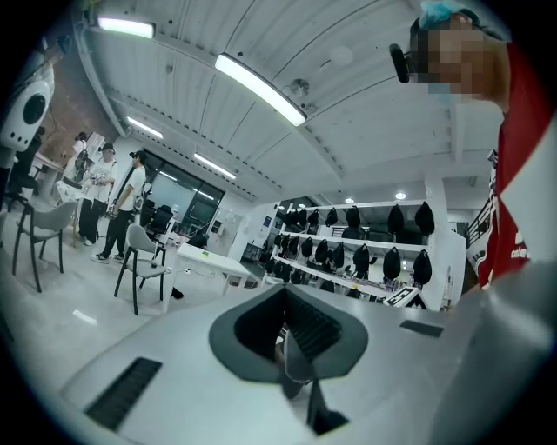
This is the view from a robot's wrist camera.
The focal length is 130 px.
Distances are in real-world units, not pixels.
The distance from pixel x=230, y=268 to pixel x=257, y=262 is 11 feet.
Measured in 3D, the distance from pixel x=236, y=254 to pixel x=293, y=168 is 10 feet.
Relative to the camera, pixel x=257, y=262 sits at a depth of 15 feet.
The vector from pixel x=220, y=211 to pixel x=271, y=116 has a length of 11 feet.
